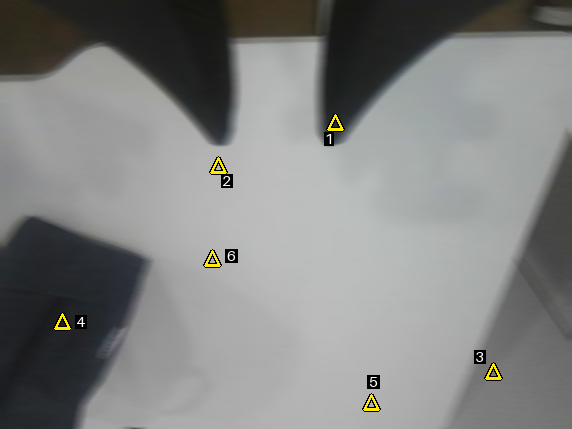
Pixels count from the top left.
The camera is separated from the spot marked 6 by 36 cm.
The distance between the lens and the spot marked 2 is 31 cm.
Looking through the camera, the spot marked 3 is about 55 cm away.
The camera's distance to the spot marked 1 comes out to 10 cm.
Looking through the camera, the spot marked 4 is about 28 cm away.
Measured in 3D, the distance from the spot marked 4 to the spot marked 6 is 12 cm.
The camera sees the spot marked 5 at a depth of 48 cm.
